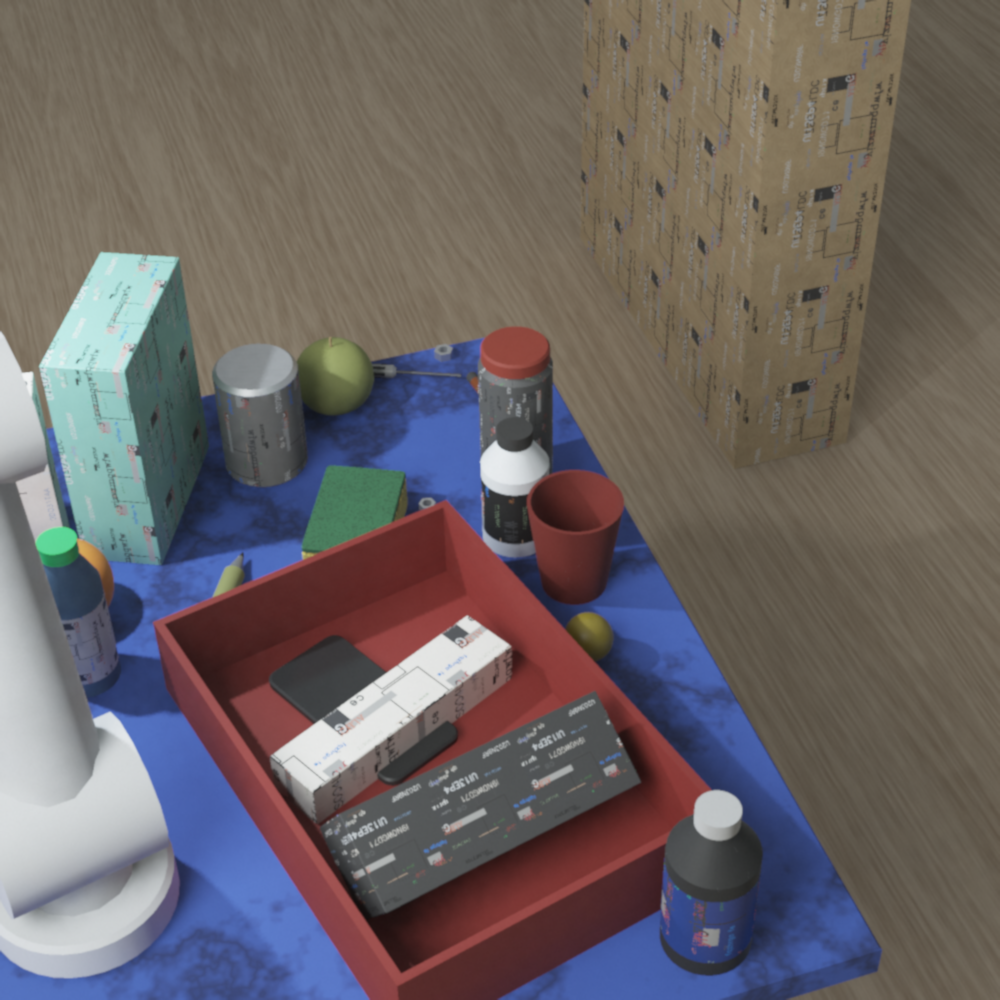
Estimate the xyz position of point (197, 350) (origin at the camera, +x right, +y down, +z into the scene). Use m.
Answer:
(-0.513, -0.254, 3.035)

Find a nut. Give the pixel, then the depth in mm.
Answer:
(443,352), 1740 mm

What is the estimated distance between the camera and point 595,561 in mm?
1441

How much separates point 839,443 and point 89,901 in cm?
183.7

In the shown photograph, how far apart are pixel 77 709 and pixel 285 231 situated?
2249 millimetres

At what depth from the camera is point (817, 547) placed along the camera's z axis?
264.6 cm

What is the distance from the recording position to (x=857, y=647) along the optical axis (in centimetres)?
249.2

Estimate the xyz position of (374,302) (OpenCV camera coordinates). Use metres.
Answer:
(-0.220, -0.346, 3.133)

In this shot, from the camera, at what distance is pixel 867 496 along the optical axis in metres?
2.73

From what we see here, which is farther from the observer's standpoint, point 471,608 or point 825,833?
point 825,833

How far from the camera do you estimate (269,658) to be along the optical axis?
4.703ft

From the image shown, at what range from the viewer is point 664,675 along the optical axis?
141.7 cm

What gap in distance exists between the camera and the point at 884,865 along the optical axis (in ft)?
7.26

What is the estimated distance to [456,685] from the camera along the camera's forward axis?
1358mm

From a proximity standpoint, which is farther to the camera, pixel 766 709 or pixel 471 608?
pixel 766 709

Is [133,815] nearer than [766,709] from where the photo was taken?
Yes

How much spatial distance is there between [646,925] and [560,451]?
516mm

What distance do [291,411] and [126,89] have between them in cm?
237.8
